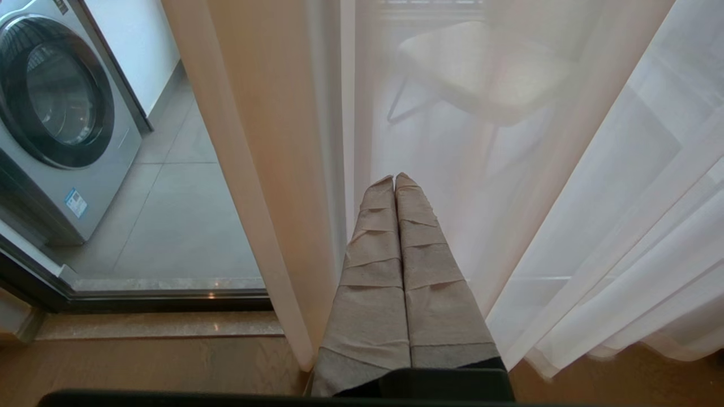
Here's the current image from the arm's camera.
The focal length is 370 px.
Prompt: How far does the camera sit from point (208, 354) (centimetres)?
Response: 110.5 centimetres

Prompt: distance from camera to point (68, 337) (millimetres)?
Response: 1118 millimetres

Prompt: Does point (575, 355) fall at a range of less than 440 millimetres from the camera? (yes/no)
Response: no

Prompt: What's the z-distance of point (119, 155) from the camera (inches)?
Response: 56.1 inches

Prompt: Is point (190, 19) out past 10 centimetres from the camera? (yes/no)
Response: yes

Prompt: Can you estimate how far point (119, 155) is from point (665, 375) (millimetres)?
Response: 2021 millimetres

